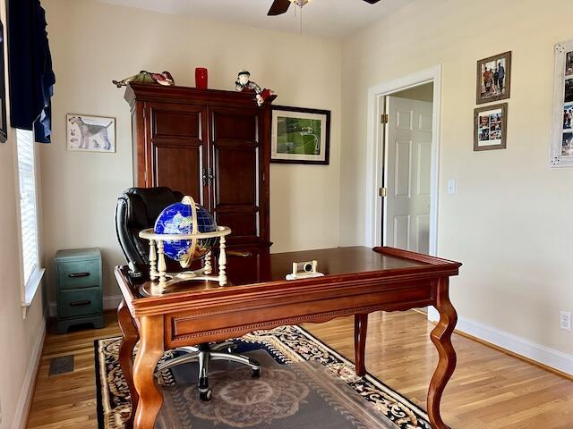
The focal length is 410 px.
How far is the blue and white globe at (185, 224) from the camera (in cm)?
144.5
